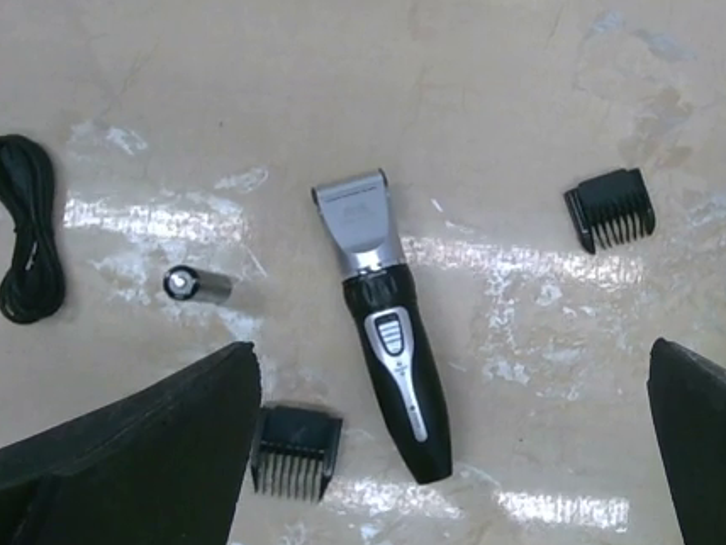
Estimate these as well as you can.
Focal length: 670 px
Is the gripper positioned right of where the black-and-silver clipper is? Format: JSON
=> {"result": true}
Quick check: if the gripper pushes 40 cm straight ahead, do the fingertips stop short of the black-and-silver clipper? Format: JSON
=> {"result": false}
